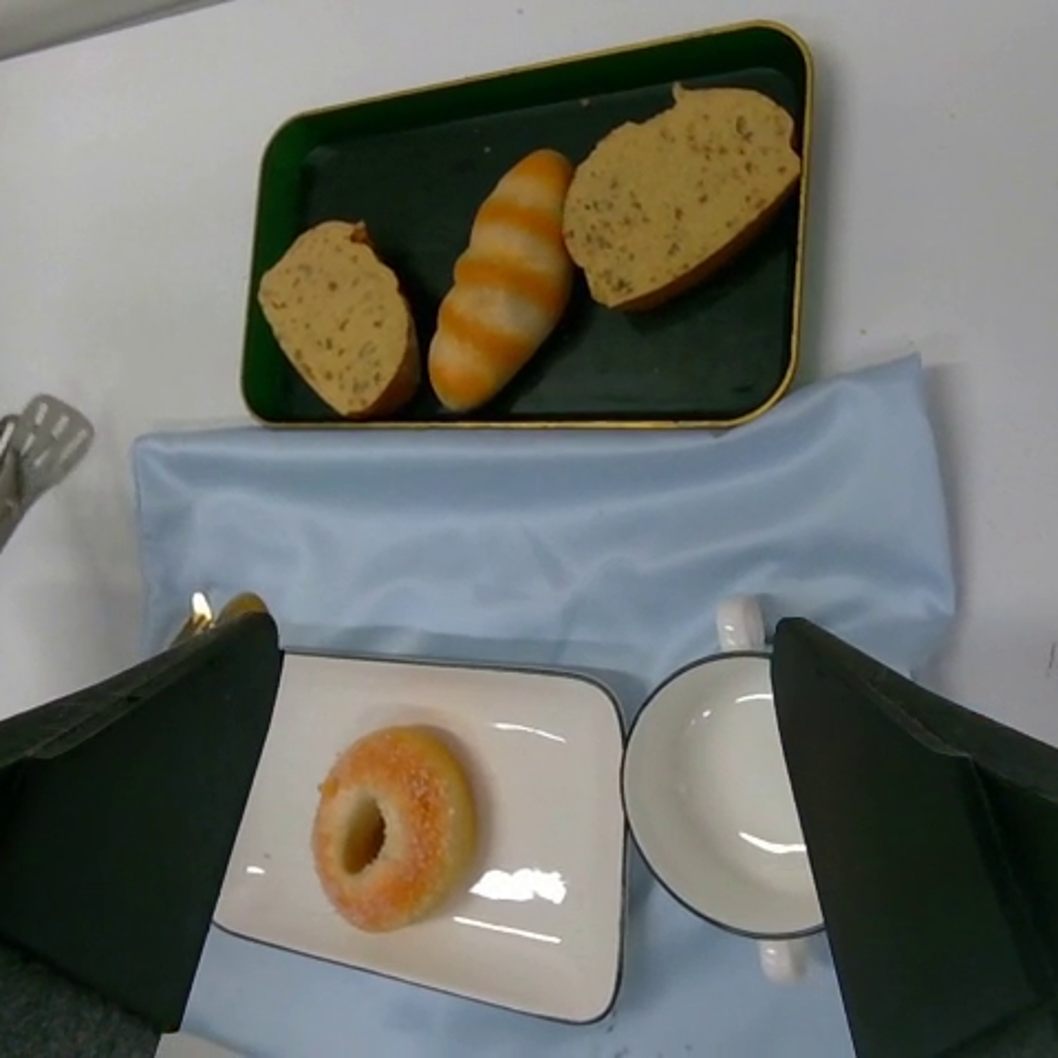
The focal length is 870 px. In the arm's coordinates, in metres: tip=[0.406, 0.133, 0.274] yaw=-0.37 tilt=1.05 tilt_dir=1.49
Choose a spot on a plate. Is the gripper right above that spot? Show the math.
Plate: pixel (527, 937)
Going straight down, the gripper lands at: (804, 628)
Offset right in the image ≈ -0.126 m
Offset up in the image ≈ -0.144 m
Image right, in the arm's axes = (cos(yaw), sin(yaw)) = (cos(-0.37), sin(-0.37)) = (0.932, -0.362)
Image up, in the arm's axes = (-sin(yaw), cos(yaw)) = (0.362, 0.932)
Move = offset right × image right + offset up × image up = -0.126 × (0.932, -0.362) + (-0.144) × (0.362, 0.932) = (-0.170, -0.089) m
Target = tip + move = (0.406, 0.133) + (-0.170, -0.089) = (0.236, 0.044) m
Length of the move = √((-0.170)² + (-0.089)²) = 0.192 m
Lined up (within 0.02 m)? 0.192 ≥ 0.02, so no
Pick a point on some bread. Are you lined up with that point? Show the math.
Bread: pixel (679, 188)
Going straight down, the gripper lands at: (804, 628)
Offset right in the image ≈ -0.042 m
Offset up in the image ≈ 0.192 m
Image right, in the arm's axes = (cos(yaw), sin(yaw)) = (cos(-0.37), sin(-0.37)) = (0.932, -0.362)
Image up, in the arm's axes = (-sin(yaw), cos(yaw)) = (0.362, 0.932)
Move = offset right × image right + offset up × image up = -0.042 × (0.932, -0.362) + 0.192 × (0.362, 0.932) = (0.030, 0.194) m
Target = tip + move = (0.406, 0.133) + (0.030, 0.194) = (0.436, 0.327) m
Length of the move = √(0.030² + 0.194²) = 0.196 m
Lined up (within 0.02 m)? 0.196 ≥ 0.02, so no
